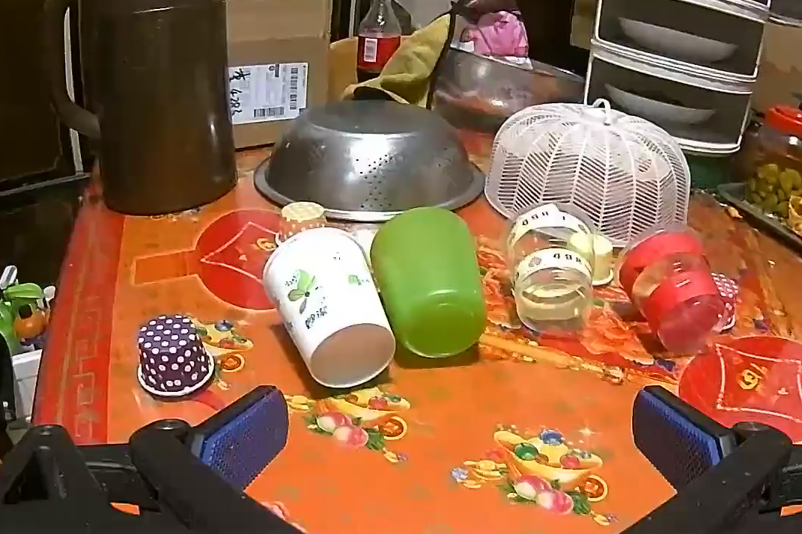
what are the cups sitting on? Orange-red patterned tablecloth
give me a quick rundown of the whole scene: Several cups are on a table with a colourful printed cover, including a white one, a green one, clear ones and small dotted paper ones. Behind them are an upside-down metal colander, a white mesh dome and a tall dark brown jug. A cardboard box, a bottle and stacked shelves with dishes are further back.
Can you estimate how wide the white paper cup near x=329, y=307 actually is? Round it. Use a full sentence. The true width of the white paper cup near x=329, y=307 is 0.06 metres.
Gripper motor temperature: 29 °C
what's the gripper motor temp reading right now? 29 °C
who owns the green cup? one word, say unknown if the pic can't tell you Unknown
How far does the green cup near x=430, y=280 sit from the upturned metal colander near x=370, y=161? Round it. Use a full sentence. The upturned metal colander near x=370, y=161 and the green cup near x=430, y=280 sit about 0.23 metres from each other.
